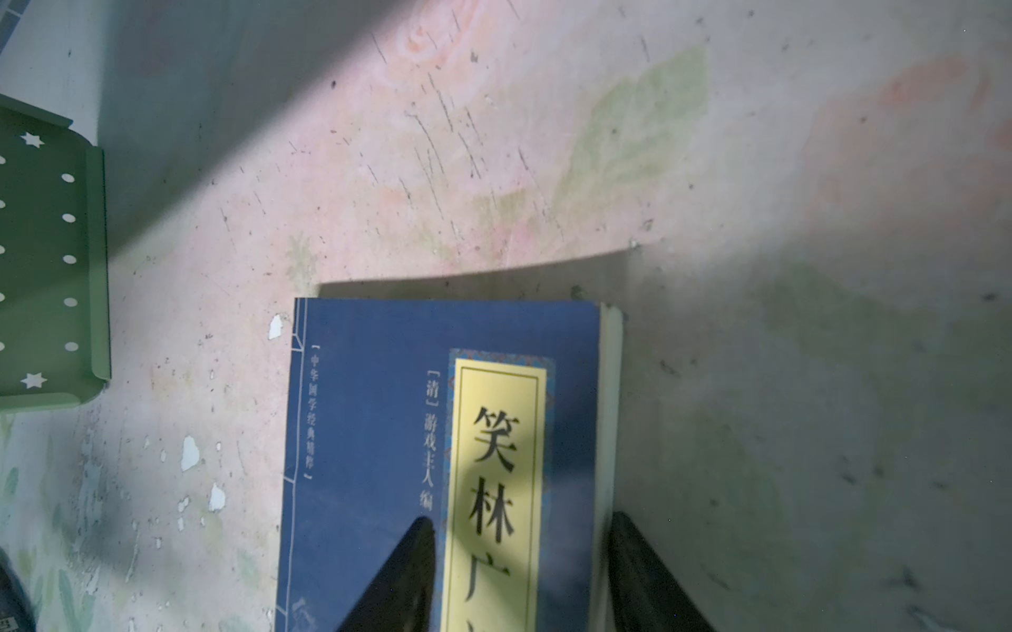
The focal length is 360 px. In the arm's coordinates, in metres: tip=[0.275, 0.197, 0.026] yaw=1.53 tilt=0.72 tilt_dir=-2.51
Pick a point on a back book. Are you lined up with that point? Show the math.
Back book: at (455, 402)
Spot straight below the gripper: (510, 534)
Gap right in the image: about -0.015 m
Gap up in the image: about 0.031 m
Image right, in the arm's axes = (cos(yaw), sin(yaw)) = (cos(1.53), sin(1.53)) = (0.041, 0.999)
Image up, in the arm's axes = (-sin(yaw), cos(yaw)) = (-0.999, 0.041)
Move = gap right * image right + gap up * image up = -0.015 * (0.041, 0.999) + 0.031 * (-0.999, 0.041) = (-0.032, -0.014) m
Target = tip + move = (0.275, 0.197) + (-0.032, -0.014) = (0.243, 0.183) m
Distance to move = sqrt((-0.032)^2 + (-0.014)^2) = 0.035 m
Lined up (within 0.02 m)? 0.035 >= 0.02, so no
